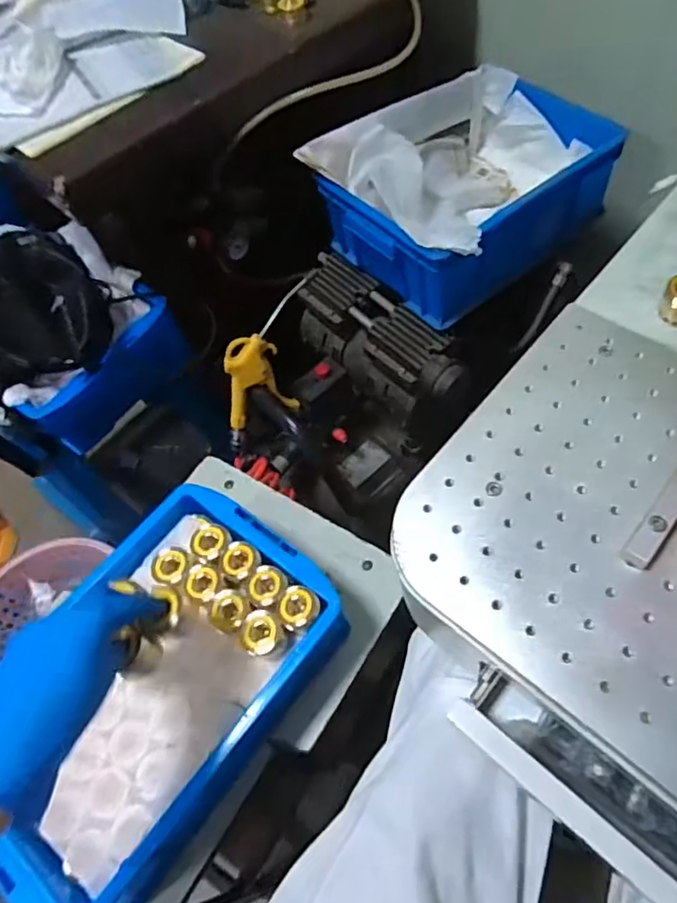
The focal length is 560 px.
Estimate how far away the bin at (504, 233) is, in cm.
76.5
